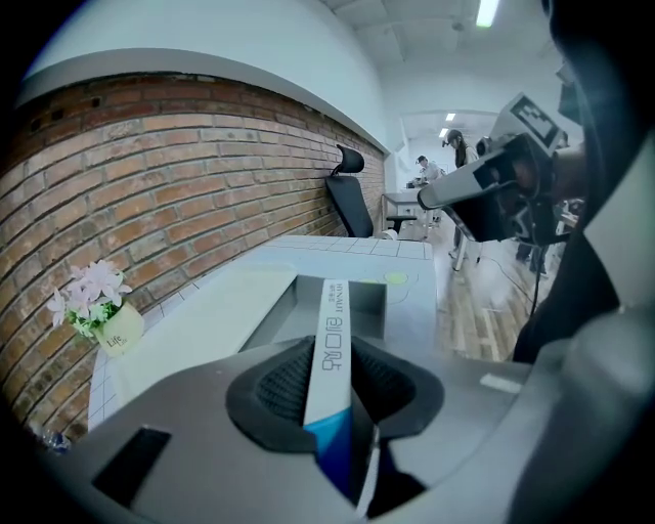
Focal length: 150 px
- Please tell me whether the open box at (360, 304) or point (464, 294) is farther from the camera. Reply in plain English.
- Given the open box at (360, 304) and point (464, 294), the farther one from the lens is point (464, 294).
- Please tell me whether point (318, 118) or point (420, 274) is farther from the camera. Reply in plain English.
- Given point (318, 118) and point (420, 274), the farther one from the lens is point (318, 118).
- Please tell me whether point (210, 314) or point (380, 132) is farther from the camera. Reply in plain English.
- Given point (210, 314) and point (380, 132), the farther one from the lens is point (380, 132).
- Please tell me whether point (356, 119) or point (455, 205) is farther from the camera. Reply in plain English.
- Given point (356, 119) and point (455, 205), the farther one from the lens is point (356, 119).
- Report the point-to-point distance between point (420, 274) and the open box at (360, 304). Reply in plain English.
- The open box at (360, 304) lies at a distance from point (420, 274) of about 16.8cm.
